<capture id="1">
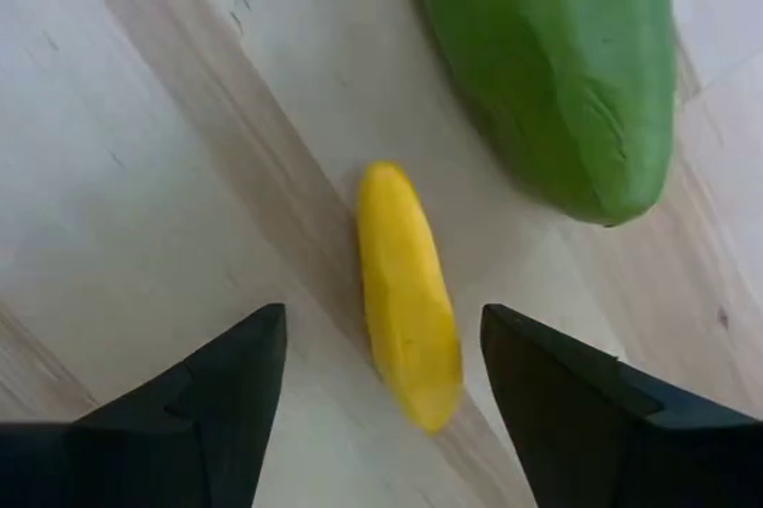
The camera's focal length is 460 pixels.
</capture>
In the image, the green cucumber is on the right.
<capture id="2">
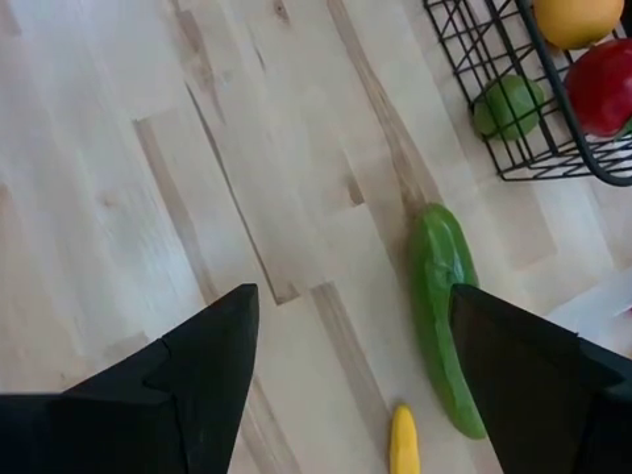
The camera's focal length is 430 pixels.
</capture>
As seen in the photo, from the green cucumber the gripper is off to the left.
